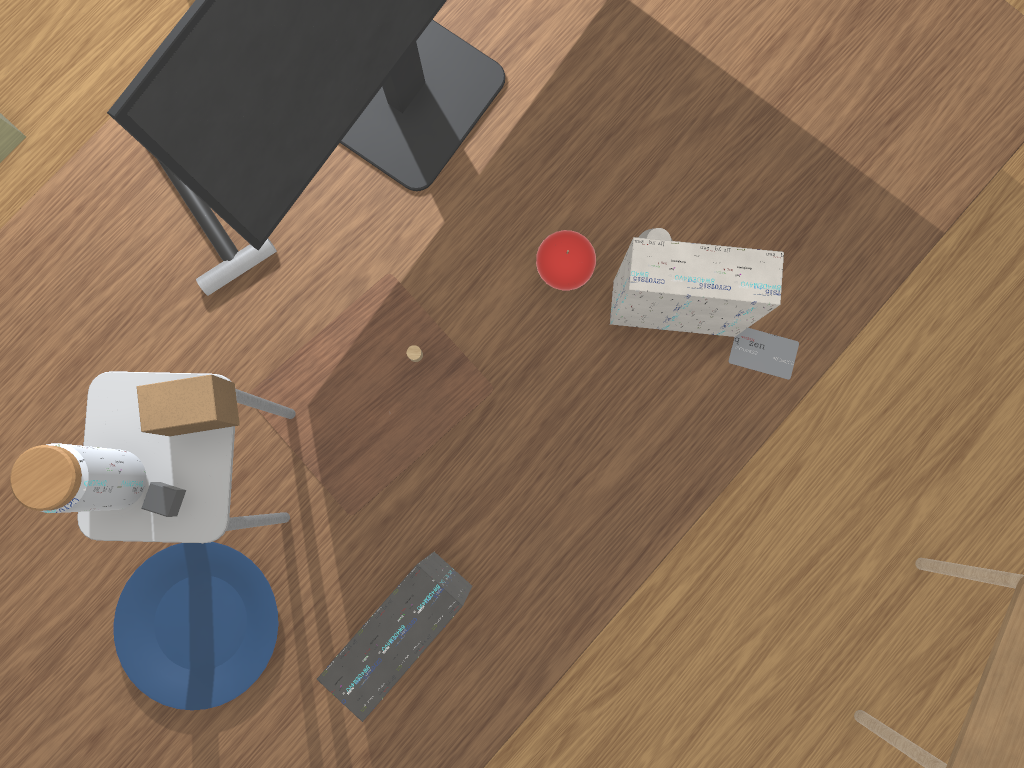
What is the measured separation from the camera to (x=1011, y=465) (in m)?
2.078

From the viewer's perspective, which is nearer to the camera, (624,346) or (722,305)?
(722,305)

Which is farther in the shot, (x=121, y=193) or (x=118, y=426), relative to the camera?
(x=121, y=193)

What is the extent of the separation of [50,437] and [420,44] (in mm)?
739

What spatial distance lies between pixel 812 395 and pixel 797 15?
1071mm

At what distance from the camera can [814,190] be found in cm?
120.8

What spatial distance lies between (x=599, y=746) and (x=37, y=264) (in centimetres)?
154.0

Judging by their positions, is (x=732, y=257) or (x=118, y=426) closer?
(x=118, y=426)

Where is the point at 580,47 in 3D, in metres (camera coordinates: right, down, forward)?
(0.097, -0.476, 1.236)

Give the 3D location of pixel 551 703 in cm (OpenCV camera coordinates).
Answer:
(9.1, 73.9, 201.9)

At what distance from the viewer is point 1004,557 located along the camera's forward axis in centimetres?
205.2

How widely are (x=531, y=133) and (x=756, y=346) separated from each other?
0.428 m

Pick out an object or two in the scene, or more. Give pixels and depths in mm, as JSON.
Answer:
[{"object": "jar", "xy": [77, 478], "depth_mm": 747}, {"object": "box", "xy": [695, 287], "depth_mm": 980}]

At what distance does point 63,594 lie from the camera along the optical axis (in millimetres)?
1149

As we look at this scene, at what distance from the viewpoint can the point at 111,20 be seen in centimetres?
222.9

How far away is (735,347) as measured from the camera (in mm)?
1182

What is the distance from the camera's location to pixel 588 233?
120.3 centimetres

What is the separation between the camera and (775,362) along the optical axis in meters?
1.179
